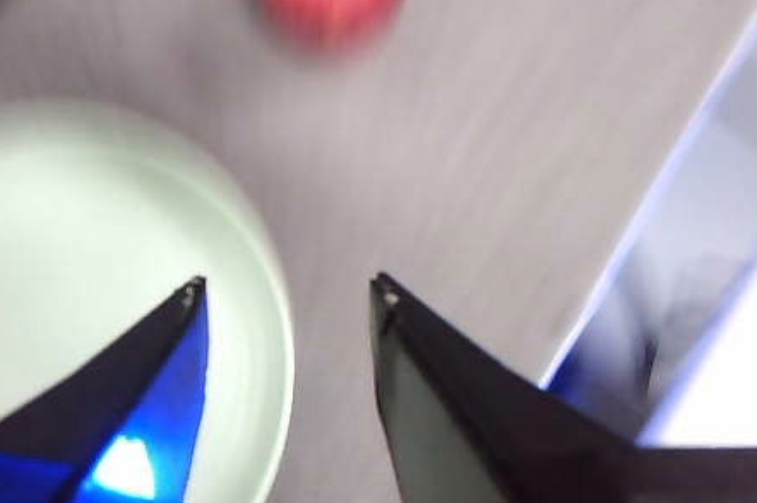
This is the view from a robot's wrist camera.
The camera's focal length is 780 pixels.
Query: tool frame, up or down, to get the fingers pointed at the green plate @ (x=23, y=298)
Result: down
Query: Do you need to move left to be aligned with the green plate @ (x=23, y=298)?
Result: yep
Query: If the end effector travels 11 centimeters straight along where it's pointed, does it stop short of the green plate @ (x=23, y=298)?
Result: yep
